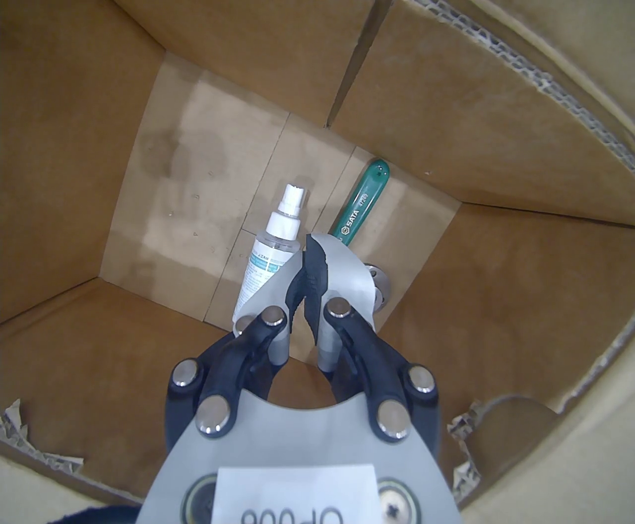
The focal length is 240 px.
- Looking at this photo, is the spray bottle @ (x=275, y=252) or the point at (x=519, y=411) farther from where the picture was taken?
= spray bottle @ (x=275, y=252)
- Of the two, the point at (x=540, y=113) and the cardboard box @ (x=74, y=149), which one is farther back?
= cardboard box @ (x=74, y=149)
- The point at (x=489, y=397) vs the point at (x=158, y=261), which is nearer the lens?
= point at (x=489, y=397)
